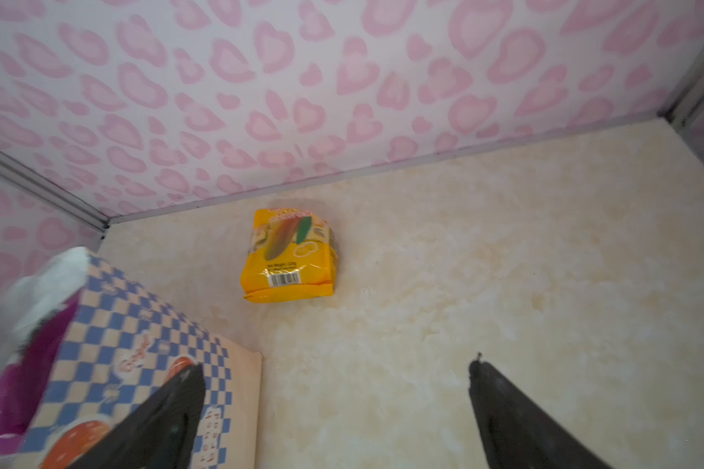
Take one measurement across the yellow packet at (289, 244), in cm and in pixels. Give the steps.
Actual span ≈ 13.8 cm
Opposite edges: (289, 208), (289, 300)
Span in the image = 300 − 208 = 92 px
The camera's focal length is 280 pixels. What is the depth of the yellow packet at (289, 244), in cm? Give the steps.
Depth = focal length × actual span ÷ span in the image = 280 × 13.8 ÷ 92 = 42.0 cm
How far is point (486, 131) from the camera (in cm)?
48.7
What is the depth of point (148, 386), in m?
0.227
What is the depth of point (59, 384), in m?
0.180
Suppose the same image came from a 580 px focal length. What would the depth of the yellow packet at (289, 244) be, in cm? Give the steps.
Depth = focal length × actual span ÷ span in the image = 580 × 13.8 ÷ 92 = 87.0 cm
